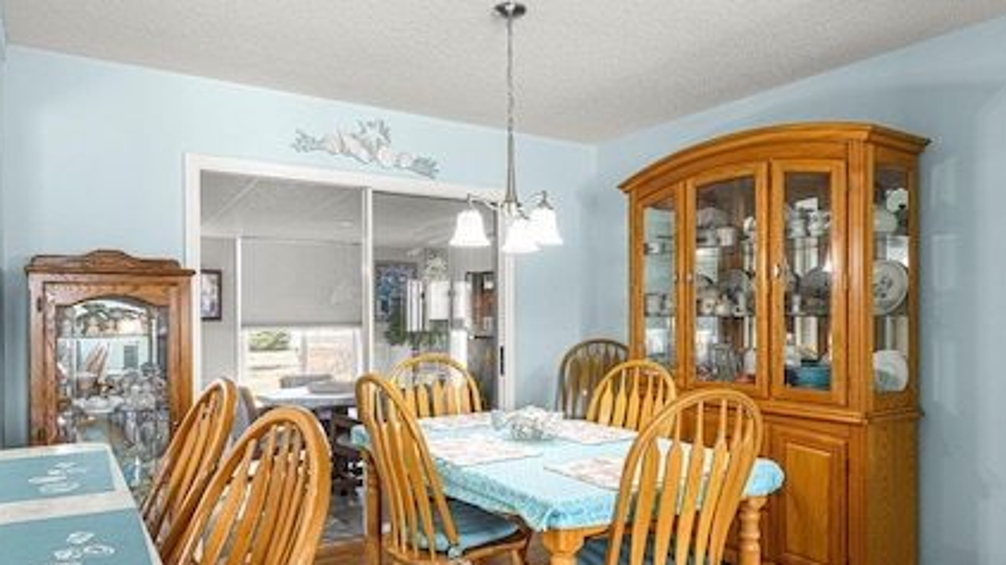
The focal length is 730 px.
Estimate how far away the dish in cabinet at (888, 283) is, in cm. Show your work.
Opposite edges: (890, 259), (890, 313)
Physical size ≈ 23.2 cm
Size in pixels = 313 - 259 = 54 px
Depth = focal length × physical size / size in pixels = 730 × 23.2 / 54 = 313.6 cm
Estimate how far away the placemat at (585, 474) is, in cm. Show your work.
Opposite edges: (545, 469), (621, 474)
Physical size ≈ 24.2 cm
Size in pixels = √((621 - 545)² + (474 - 469)²) = 76 px
Depth = focal length × physical size / size in pixels = 730 × 24.2 / 76 = 232.4 cm
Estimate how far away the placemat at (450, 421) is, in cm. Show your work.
Opposite edges: (420, 426), (492, 419)
Physical size ≈ 32.6 cm
Size in pixels = √((492 - 420)² + (426 - 419)²) = 72 px
Depth = focal length × physical size / size in pixels = 730 × 32.6 / 72 = 330.5 cm
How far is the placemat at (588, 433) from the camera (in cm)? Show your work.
Opposite edges: (553, 428), (631, 441)
Physical size ≈ 33.1 cm
Size in pixels = √((631 - 553)² + (441 - 428)²) = 79 px
Depth = focal length × physical size / size in pixels = 730 × 33.1 / 79 = 305.9 cm
